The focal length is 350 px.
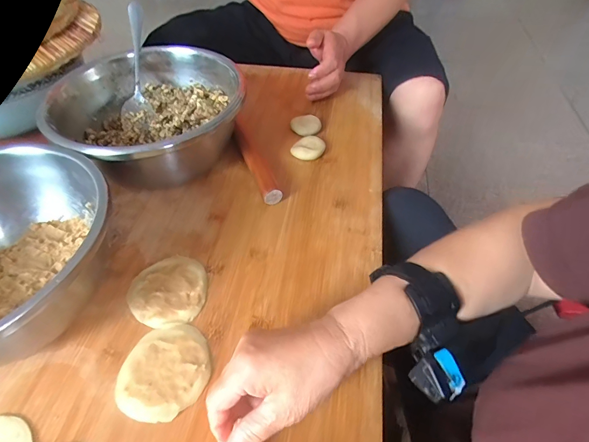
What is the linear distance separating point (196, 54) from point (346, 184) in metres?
0.284

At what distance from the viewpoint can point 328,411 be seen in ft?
0.967

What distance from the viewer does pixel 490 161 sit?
1.354 m

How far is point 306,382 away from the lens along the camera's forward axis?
24.6 centimetres

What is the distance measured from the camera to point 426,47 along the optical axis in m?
0.700

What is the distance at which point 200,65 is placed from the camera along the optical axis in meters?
0.496

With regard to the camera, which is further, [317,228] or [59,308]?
[317,228]

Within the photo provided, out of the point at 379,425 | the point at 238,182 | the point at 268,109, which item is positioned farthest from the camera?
the point at 268,109

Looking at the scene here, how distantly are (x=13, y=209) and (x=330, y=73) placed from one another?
1.527 ft

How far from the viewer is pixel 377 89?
2.005ft

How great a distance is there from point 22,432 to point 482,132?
1437 millimetres

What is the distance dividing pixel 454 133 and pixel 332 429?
123.2 cm

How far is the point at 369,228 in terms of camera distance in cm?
41.8

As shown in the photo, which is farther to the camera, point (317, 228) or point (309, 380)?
point (317, 228)

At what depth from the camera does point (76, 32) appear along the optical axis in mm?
512

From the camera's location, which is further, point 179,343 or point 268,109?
point 268,109

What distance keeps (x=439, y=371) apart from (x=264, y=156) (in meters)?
0.330

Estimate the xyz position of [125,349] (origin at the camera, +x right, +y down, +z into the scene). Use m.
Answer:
(-0.159, 0.120, 0.324)

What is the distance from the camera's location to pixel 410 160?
69.8cm

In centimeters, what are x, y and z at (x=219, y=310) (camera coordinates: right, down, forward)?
(-7.6, 9.0, 35.2)

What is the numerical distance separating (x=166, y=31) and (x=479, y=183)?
1.060 meters

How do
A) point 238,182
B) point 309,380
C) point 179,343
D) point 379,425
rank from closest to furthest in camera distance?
point 309,380 < point 379,425 < point 179,343 < point 238,182

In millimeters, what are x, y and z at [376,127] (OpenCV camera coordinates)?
(130, -148, 552)
